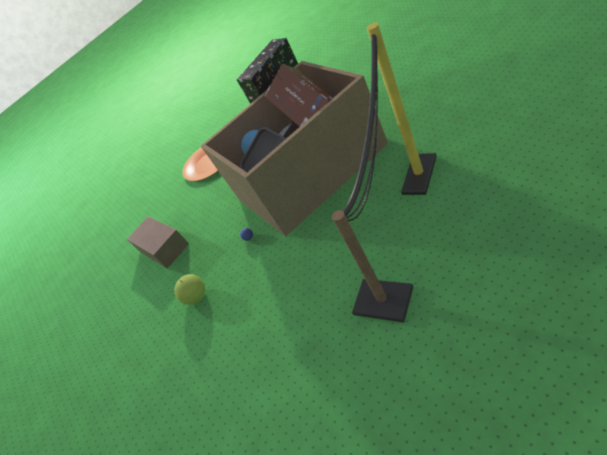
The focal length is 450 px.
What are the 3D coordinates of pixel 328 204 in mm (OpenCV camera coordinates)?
(64, -60, 1179)

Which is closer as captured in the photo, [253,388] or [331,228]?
[253,388]

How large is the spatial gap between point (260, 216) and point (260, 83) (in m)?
0.367

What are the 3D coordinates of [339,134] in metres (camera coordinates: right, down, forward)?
(0.088, -0.230, 1.124)

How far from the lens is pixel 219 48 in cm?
223.2

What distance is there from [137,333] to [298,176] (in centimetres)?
58.8

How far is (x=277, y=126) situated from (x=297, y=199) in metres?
0.287

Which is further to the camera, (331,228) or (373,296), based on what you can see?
(331,228)

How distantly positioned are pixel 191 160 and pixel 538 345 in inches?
48.13

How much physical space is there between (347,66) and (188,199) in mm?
727

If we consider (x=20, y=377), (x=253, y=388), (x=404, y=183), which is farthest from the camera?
(x=20, y=377)

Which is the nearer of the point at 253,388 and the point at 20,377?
the point at 253,388

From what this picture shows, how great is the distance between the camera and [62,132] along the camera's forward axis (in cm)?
242.4

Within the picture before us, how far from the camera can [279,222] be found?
44.54 inches

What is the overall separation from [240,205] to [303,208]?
0.252 meters

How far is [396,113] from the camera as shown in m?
0.975

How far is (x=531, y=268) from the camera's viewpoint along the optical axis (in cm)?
85.5

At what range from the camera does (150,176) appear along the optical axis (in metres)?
1.672

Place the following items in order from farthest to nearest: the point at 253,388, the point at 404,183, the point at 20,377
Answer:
1. the point at 20,377
2. the point at 404,183
3. the point at 253,388

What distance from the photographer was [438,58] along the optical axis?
1.400m

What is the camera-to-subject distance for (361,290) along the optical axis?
949mm

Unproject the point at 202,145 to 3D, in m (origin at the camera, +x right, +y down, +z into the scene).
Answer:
(-0.272, -0.221, 1.194)

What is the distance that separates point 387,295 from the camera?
91.7 centimetres
